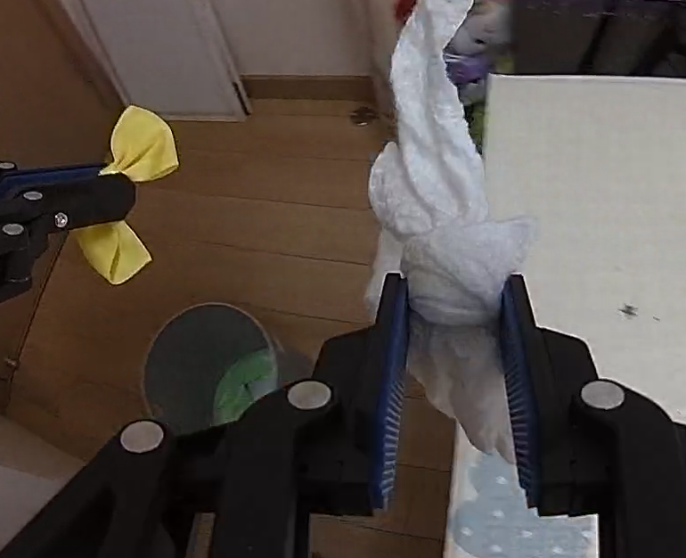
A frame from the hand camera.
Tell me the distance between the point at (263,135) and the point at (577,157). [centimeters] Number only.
92
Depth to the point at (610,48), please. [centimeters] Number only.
84
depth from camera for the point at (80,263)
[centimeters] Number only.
126
